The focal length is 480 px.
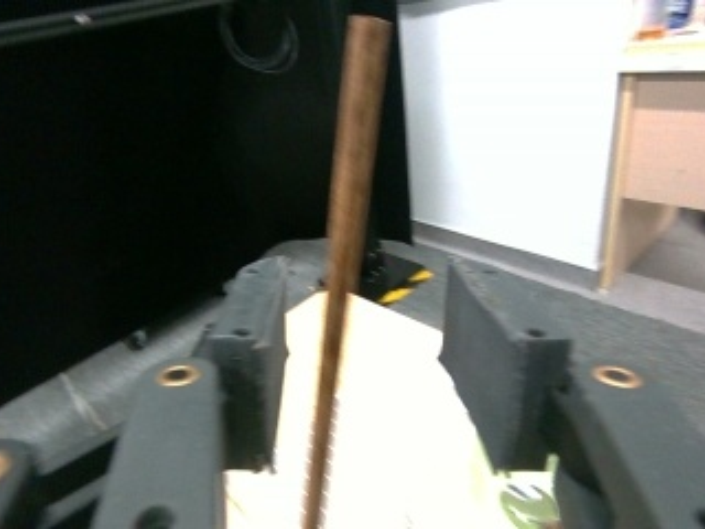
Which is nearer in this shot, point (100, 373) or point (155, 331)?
point (100, 373)

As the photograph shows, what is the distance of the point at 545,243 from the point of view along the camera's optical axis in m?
1.636

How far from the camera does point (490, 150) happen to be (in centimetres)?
163.2

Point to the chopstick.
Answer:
(344, 241)

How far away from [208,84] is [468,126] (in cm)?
86.5

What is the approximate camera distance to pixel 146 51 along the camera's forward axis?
4.241 feet

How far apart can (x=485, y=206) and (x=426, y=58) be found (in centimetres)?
55.2

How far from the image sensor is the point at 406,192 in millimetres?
1631

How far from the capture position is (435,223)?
1.967 metres

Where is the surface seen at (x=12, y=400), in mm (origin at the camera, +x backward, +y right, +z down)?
(-1350, -1006, 402)

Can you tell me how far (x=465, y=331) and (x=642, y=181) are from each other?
58.81 inches

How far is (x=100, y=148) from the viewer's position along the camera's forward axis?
129.7cm

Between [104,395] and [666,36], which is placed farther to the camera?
[104,395]

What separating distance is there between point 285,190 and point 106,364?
86.5 cm

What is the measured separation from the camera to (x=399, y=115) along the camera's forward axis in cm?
149.2

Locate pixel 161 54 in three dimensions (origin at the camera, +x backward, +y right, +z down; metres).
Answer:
(-1.325, -0.542, -0.599)

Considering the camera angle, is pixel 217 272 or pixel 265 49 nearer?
pixel 265 49

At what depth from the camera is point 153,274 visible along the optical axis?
1.549m
